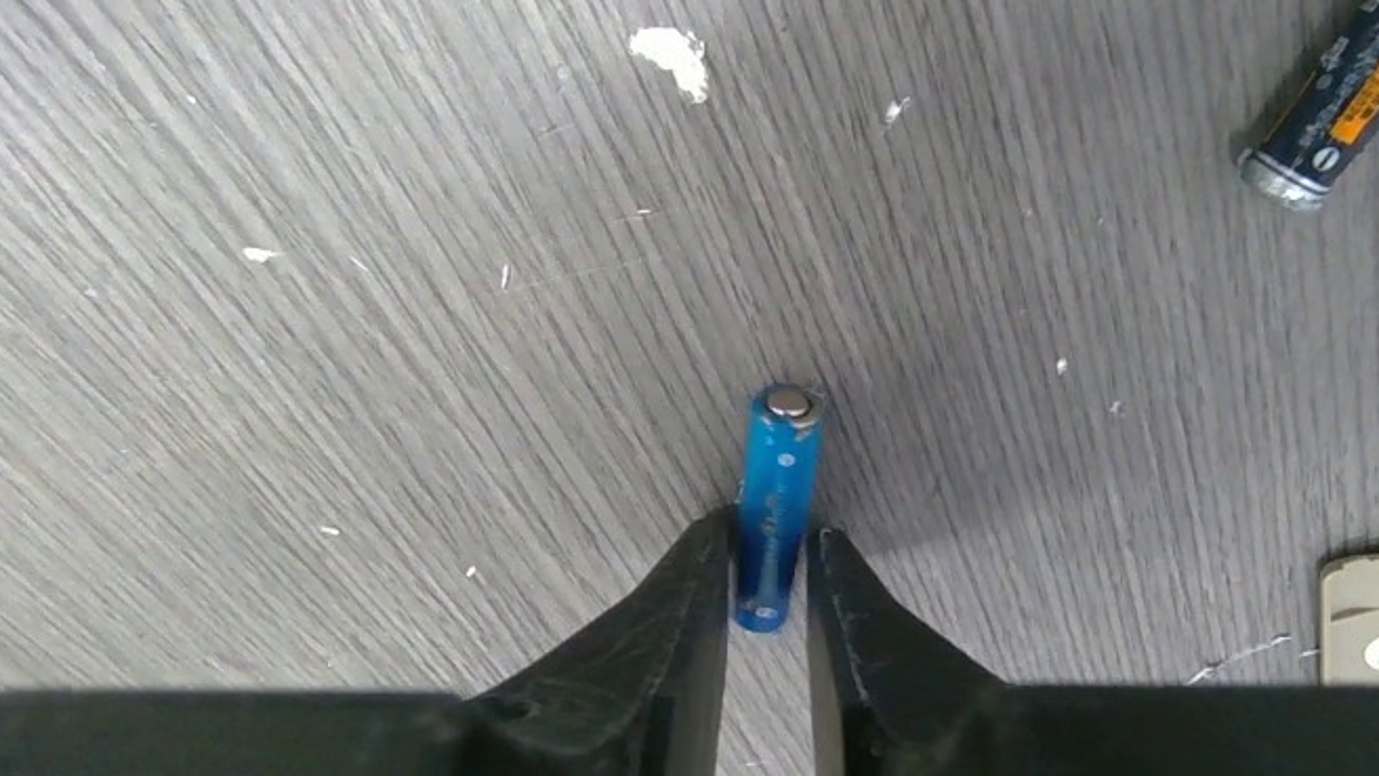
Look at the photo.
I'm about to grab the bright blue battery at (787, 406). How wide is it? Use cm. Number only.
1.0
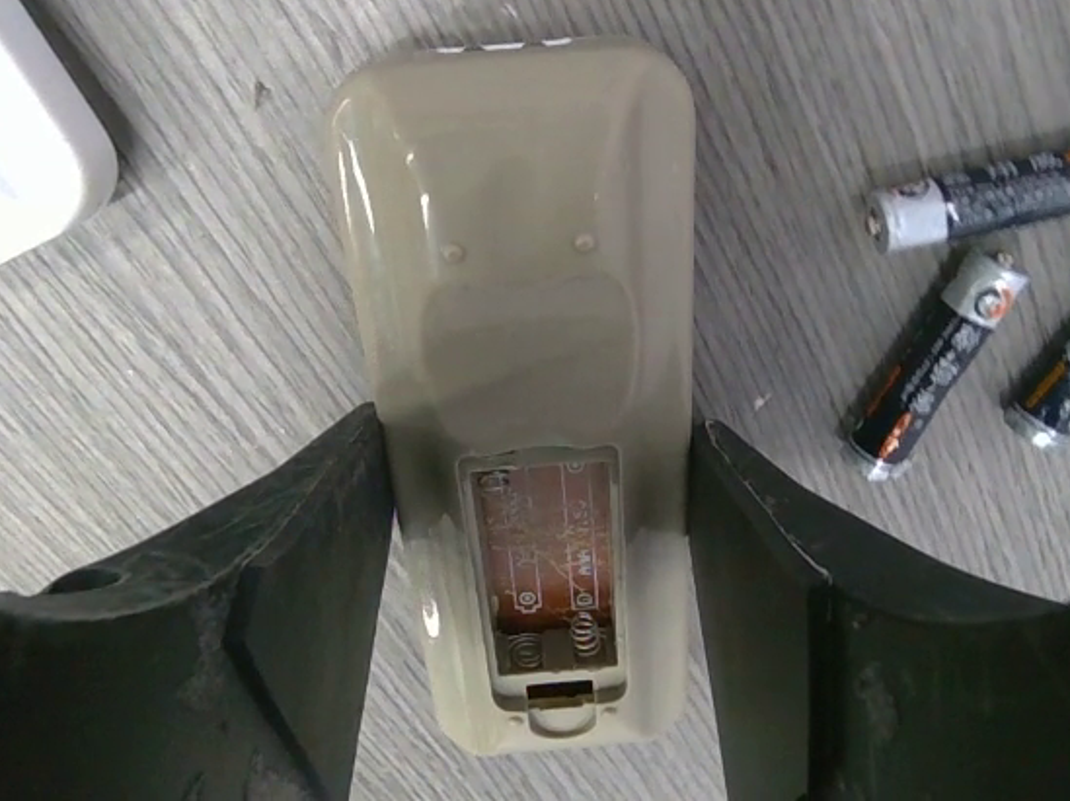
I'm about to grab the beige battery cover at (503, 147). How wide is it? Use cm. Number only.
4.6
